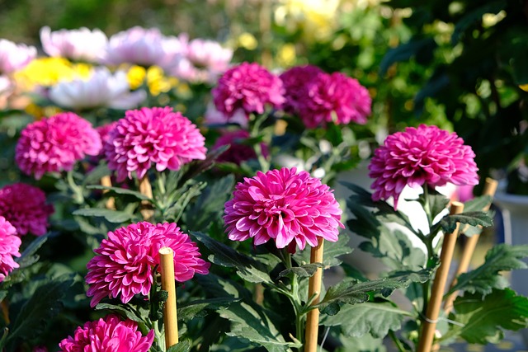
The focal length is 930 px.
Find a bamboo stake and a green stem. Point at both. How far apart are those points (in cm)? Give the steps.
Bamboo stake: pixel (469, 246), depth ≈ 94.3 cm
Green stem: pixel (75, 188), depth ≈ 93.4 cm
Offset across the image ≈ 40.2 cm
Depth offset = 94.3 − 93.4 = 0.9 cm
Distance = √(offset across the image² + depth offset²) = √(40.2² + 0.9²) = 40.2 cm
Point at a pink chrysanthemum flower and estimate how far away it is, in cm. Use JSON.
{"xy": [139, 260], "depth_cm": 69.1}
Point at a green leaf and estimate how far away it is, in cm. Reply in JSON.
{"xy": [366, 288], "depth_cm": 71.9}
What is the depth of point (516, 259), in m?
0.832
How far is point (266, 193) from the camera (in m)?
0.696
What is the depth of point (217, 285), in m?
0.781
